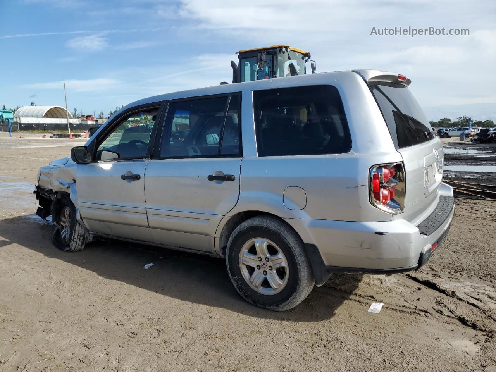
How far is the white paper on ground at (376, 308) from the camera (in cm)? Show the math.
Edge pixels: (367, 311), (383, 304)
True size ≈ 15.2 cm
Size in pixels = √((383 − 367)² + (311 − 304)²) = 17 px
Focal length ≈ 400 px
Distance from the camera = focal length × true size ÷ size in pixels = 400 × 15.2 ÷ 17 = 357.6 cm
